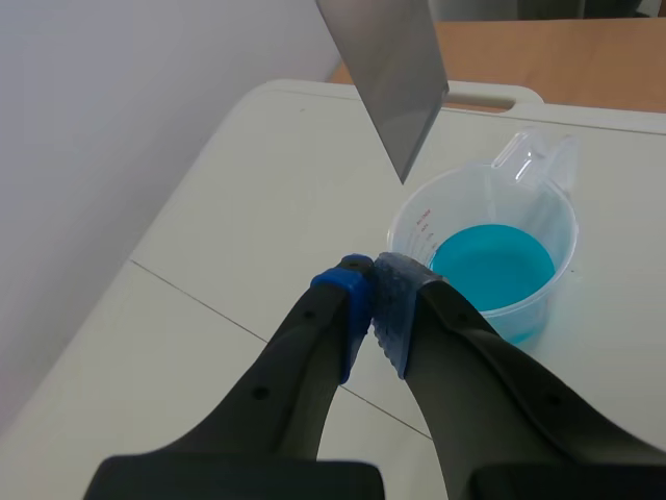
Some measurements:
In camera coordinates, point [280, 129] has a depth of 466 mm.
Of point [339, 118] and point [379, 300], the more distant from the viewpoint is point [339, 118].
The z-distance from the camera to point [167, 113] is 605 mm.
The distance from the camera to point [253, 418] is 63 mm.
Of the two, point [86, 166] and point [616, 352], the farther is point [86, 166].
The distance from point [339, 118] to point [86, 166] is 352 mm.
